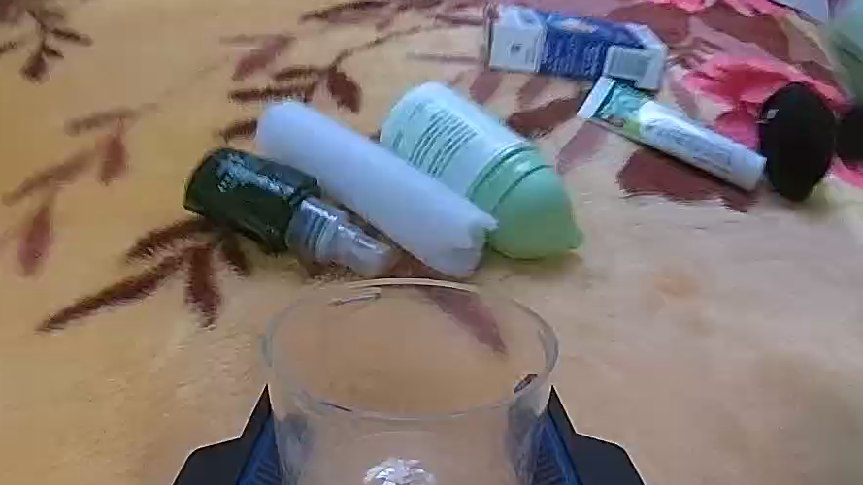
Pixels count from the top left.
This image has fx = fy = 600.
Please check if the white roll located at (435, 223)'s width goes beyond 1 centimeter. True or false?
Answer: true
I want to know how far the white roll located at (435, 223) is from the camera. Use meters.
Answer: 0.223
